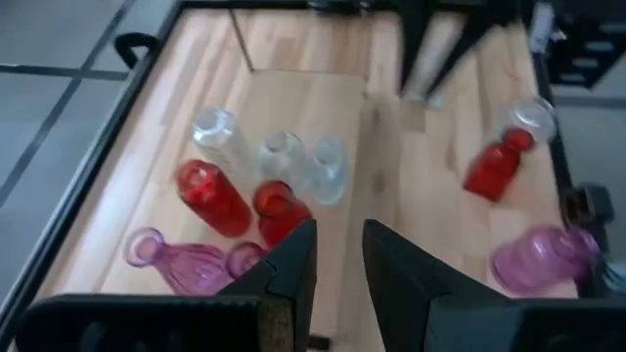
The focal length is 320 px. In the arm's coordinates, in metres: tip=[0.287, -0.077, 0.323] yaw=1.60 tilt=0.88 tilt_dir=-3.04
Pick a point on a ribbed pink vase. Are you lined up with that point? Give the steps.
Ribbed pink vase: at (546, 258)
Where the gripper would land if lowered vertically: (350, 327)
Error right in the picture ≈ 0.202 m
Error up in the picture ≈ 0.050 m
Picture right, in the arm's axes = (cos(yaw), sin(yaw)) = (cos(1.60), sin(1.60)) = (-0.029, 1.000)
Picture up, in the arm's axes = (-sin(yaw), cos(yaw)) = (-1.000, -0.029)
Move = error right · picture right + error up · picture up = 0.202 · (-0.029, 1.000) + 0.050 · (-1.000, -0.029) = (-0.056, 0.201) m
New position = tip + move = (0.287, -0.077) + (-0.056, 0.201) = (0.231, 0.124) m
Distance to move = √((-0.056)² + 0.201²) = 0.209 m
Lined up (within 0.02 m)? 0.209 ≥ 0.02, so no
